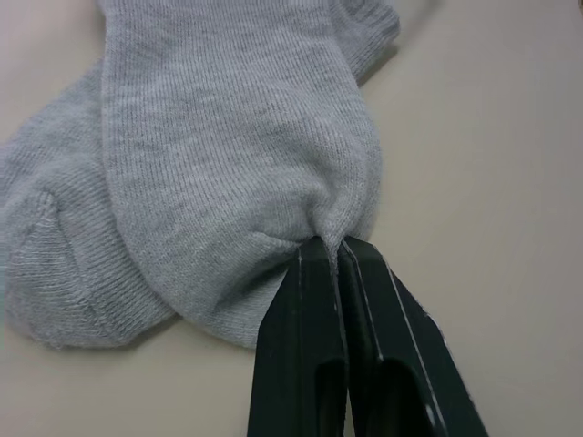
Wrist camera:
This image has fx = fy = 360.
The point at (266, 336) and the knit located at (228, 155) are 55 millimeters apart.
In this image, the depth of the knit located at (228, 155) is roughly 100 millimeters.
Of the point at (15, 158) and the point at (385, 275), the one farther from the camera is the point at (15, 158).
